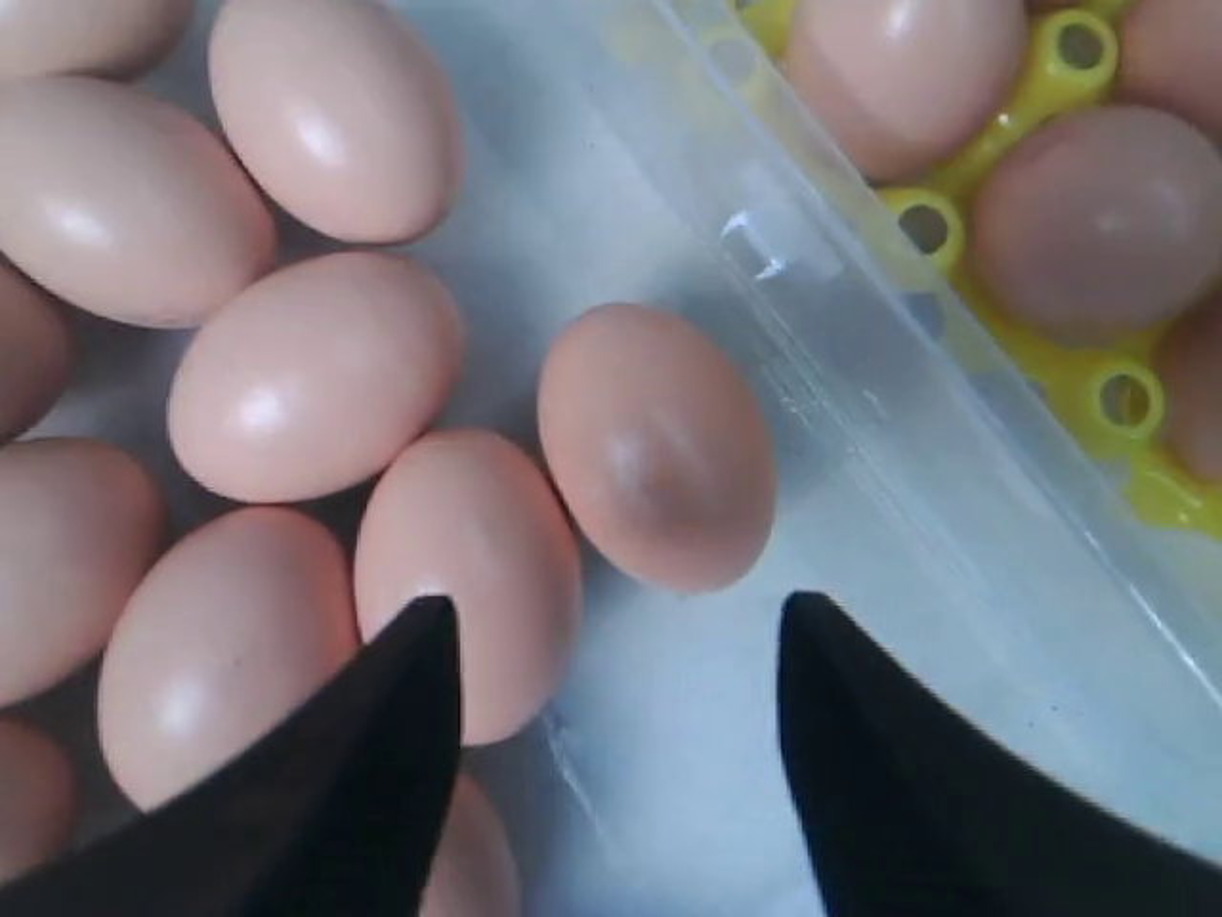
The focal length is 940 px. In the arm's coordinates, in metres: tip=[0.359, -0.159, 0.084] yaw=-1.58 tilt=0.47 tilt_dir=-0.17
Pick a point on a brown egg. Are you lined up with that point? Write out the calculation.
Brown egg: pixel (464, 524)
Where the gripper would land: (593, 618)
Offset right in the picture ≈ -0.022 m
Offset up in the picture ≈ 0.017 m
Picture right, in the arm's axes = (cos(yaw), sin(yaw)) = (cos(-1.58), sin(-1.58)) = (-0.009, -1.000)
Picture up, in the arm's axes = (-sin(yaw), cos(yaw)) = (1.000, -0.009)
Move = offset right * picture right + offset up * picture up = -0.022 * (-0.009, -1.000) + 0.017 * (1.000, -0.009) = (0.017, 0.022) m
New position = tip + move = (0.359, -0.159) + (0.017, 0.022) = (0.376, -0.137) m
Distance to move = sqrt(0.017^2 + 0.022^2) = 0.028 m
Lined up (within 0.02 m)? 0.028 >= 0.02, so no
